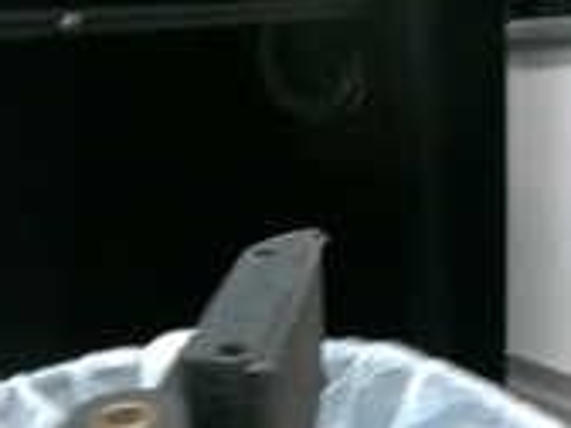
Estimate the real-world distance between the spot at pixel (35,39) and the spot at pixel (273,198).
a: 0.34 m b: 0.55 m
b
What is the direct line distance between the spot at pixel (253,42) and the spot at pixel (559,76)?
a: 0.44 m b: 0.70 m
b
Please tell me the depth of the spot at pixel (559,76) as seen from the camera.
a: 2.88 m b: 1.64 m
b
What is the true 3D distance from the spot at pixel (45,86) to the spot at pixel (484,195)?
a: 0.89 m b: 0.38 m c: 0.58 m
a
